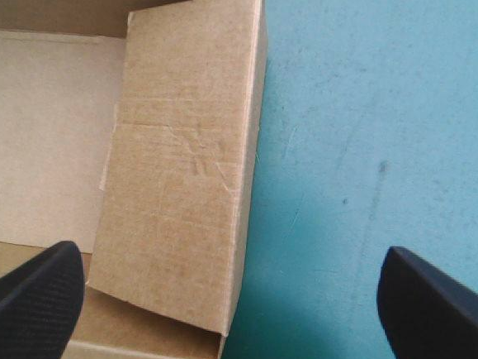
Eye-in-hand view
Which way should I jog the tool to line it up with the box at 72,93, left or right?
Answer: Left
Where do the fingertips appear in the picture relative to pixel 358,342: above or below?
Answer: Above
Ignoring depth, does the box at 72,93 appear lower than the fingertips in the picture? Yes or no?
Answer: No
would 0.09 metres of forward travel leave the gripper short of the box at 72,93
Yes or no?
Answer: Yes
